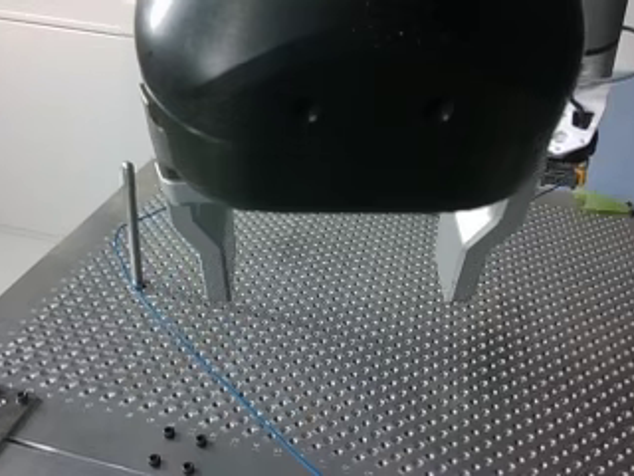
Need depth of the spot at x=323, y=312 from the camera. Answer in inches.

27.5 in

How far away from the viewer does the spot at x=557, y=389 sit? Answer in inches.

24.7 in

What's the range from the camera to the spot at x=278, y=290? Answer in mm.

724 mm

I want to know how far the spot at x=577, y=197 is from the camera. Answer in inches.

40.9 in

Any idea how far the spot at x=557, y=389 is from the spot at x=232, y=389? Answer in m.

0.333 m

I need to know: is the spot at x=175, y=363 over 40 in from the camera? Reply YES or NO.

NO

